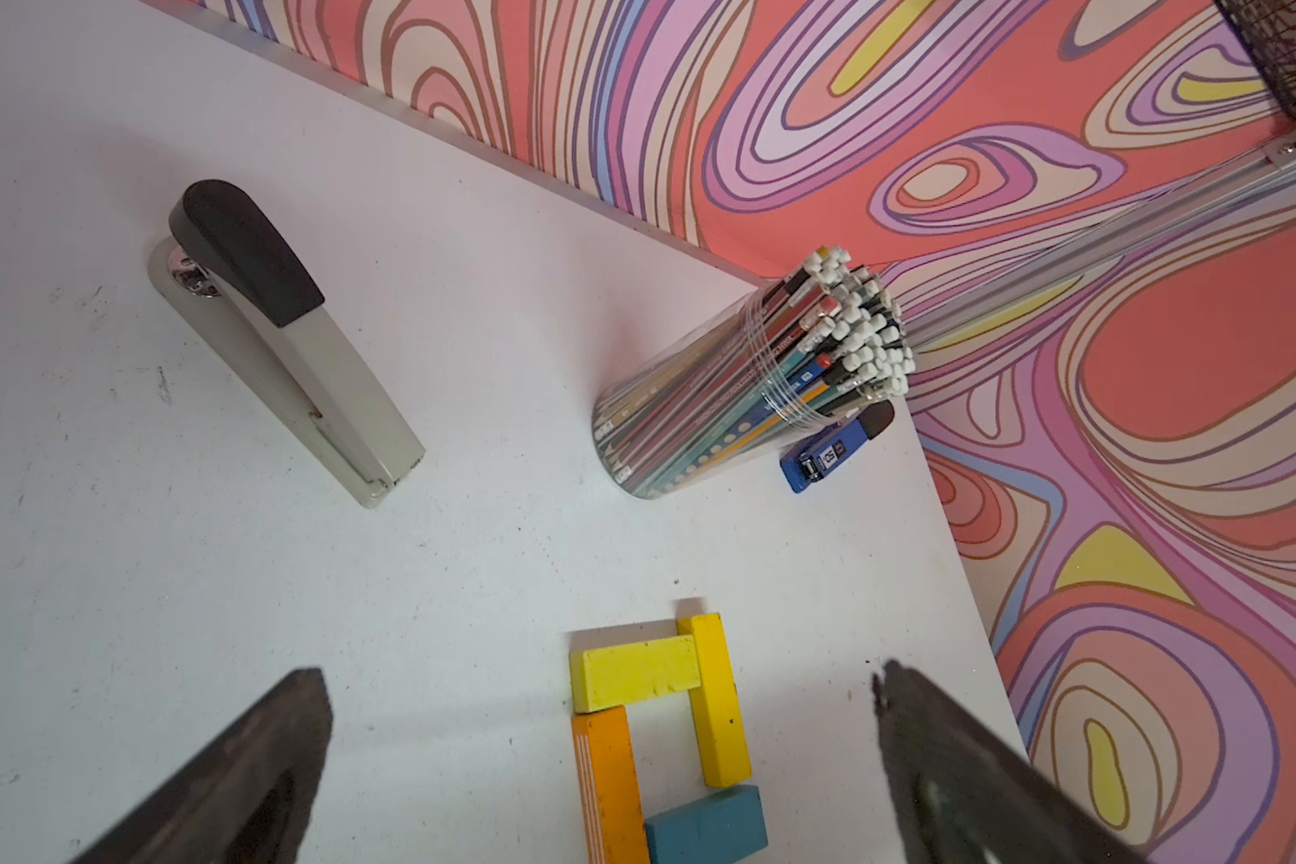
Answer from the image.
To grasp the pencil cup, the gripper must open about 3.0 in.
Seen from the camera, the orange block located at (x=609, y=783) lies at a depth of 11.6 in.
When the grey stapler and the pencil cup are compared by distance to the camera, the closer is the grey stapler.
